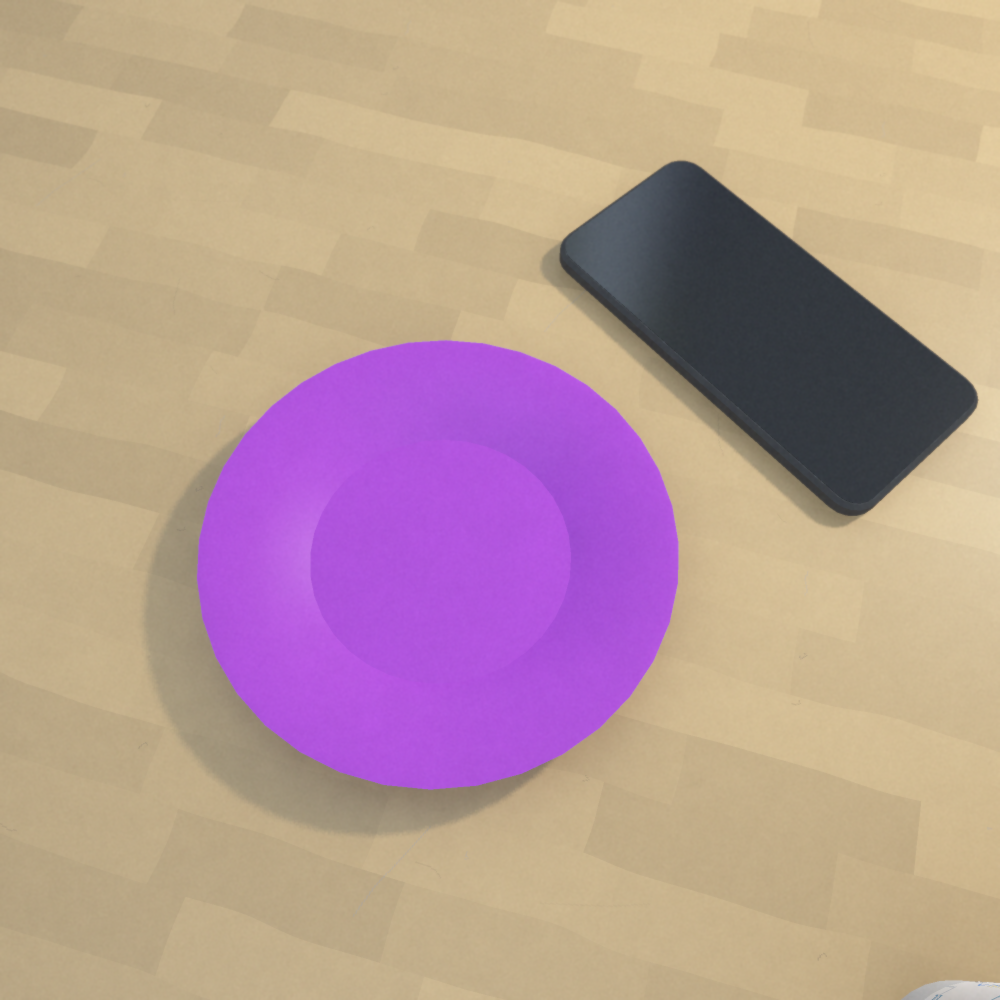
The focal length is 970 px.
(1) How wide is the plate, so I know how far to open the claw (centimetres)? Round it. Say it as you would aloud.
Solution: sixteen centimetres
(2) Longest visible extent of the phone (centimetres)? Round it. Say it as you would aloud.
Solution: sixteen centimetres
